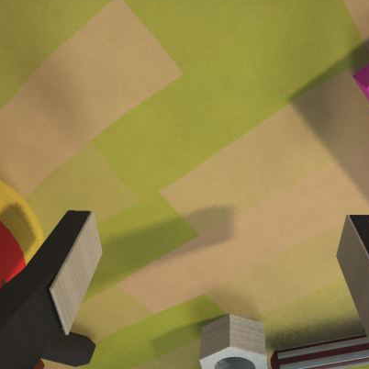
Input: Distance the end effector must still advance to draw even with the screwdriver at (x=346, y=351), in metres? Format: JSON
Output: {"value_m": 0.016}
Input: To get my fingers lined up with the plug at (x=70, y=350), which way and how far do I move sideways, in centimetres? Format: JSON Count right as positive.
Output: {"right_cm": -7.6}
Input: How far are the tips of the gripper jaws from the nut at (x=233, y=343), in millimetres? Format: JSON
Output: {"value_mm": 79}
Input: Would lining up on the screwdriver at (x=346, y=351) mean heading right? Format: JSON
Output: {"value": true}
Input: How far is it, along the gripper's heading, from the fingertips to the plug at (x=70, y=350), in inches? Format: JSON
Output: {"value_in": 0.6}
